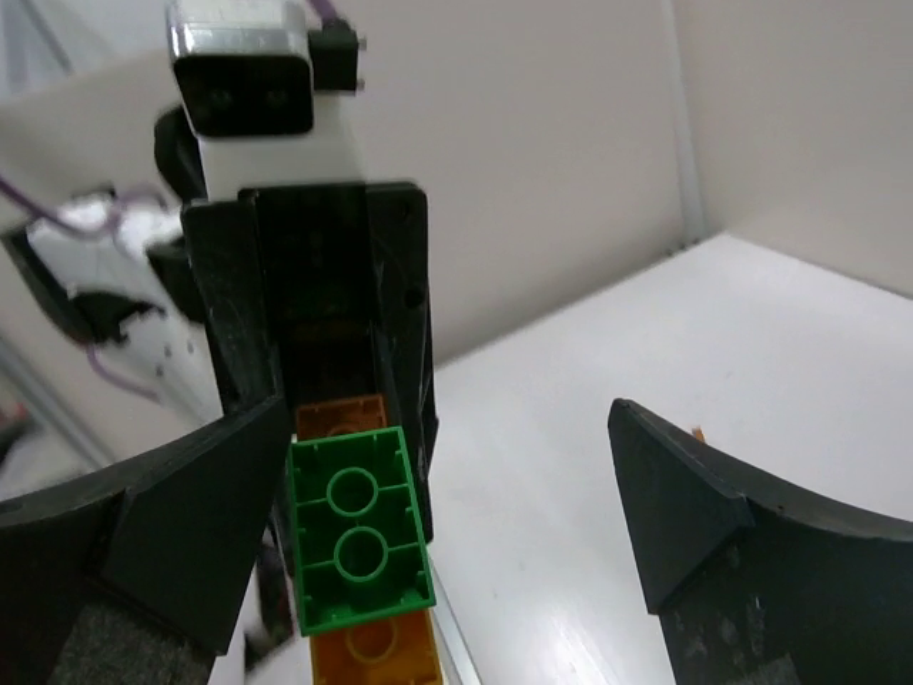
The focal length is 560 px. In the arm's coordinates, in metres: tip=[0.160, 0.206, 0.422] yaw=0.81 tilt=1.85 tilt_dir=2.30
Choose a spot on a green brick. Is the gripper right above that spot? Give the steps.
Green brick: pixel (360, 541)
Where the gripper would land: below the image
Gap right in the image ≈ -0.025 m
Gap up in the image ≈ -0.028 m, after correcting for the viewing angle (in raw pixels, the point is above the landing spot)
Image right, in the arm's axes = (cos(yaw), sin(yaw)) = (cos(0.81), sin(0.81)) = (0.689, 0.724)
Image up, in the arm's axes = (-sin(yaw), cos(yaw)) = (-0.724, 0.689)
Move = gap right · image right + gap up · image up = -0.025 · (0.689, 0.724) + (-0.028) · (-0.724, 0.689) = (0.003, -0.037) m
Target = tip + move = (0.160, 0.206) + (0.003, -0.037) = (0.163, 0.169) m
Length of the move = √(0.003² + (-0.037)²) = 0.037 m
Lined up (within 0.02 m)? 0.037 ≥ 0.02, so no
